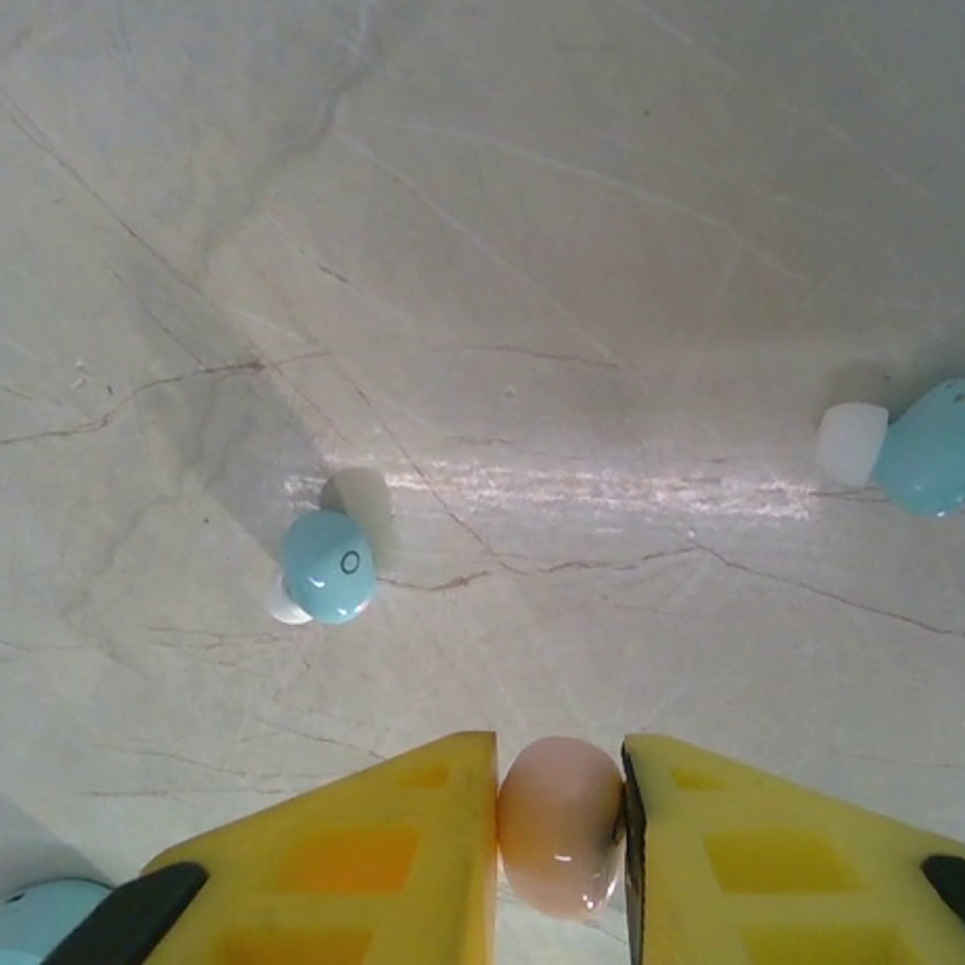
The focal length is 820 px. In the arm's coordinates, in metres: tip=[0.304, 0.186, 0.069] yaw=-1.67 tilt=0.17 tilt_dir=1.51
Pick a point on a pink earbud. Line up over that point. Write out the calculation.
Pink earbud: at (558, 826)
Going straight down, the gripper lands at: (561, 776)
Error right in the picture ≈ 0.001 m
Error up in the picture ≈ 0.000 m
Picture right, in the arm's axes = (cos(yaw), sin(yaw)) = (cos(-1.67), sin(-1.67)) = (-0.099, -0.995)
Picture up, in the arm's axes = (-sin(yaw), cos(yaw)) = (0.995, -0.099)
Move = error right · picture right + error up · picture up = 0.001 · (-0.099, -0.995) + 0.000 · (0.995, -0.099) = (0.000, -0.001) m
Goal = tip + move = (0.304, 0.186) + (0.000, -0.001) = (0.304, 0.185) m
Distance to move = √(0.000² + (-0.001)²) = 0.001 m
Already lined up (within 0.02 m)? 0.001 < 0.02, so yes
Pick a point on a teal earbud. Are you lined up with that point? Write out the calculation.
Teal earbud: at (328, 569)
Going straight down, the gripper lands at: (561, 776)
Error right in the picture ≈ -0.049 m
Error up in the picture ≈ -0.007 m (measured in the arm's xy plane; from this camera angle, the point appears above the landing spot)
Picture right, in the arm's axes = (cos(yaw), sin(yaw)) = (cos(-1.67), sin(-1.67)) = (-0.099, -0.995)
Picture up, in the arm's axes = (-sin(yaw), cos(yaw)) = (0.995, -0.099)
Move = error right · picture right + error up · picture up = -0.049 · (-0.099, -0.995) + (-0.007) · (0.995, -0.099) = (-0.002, 0.049) m
Goal = tip + move = (0.304, 0.186) + (-0.002, 0.049) = (0.302, 0.235) m
Distance to move = √((-0.002)² + 0.049²) = 0.049 m
Lined up (within 0.02 m)? 0.049 ≥ 0.02, so no
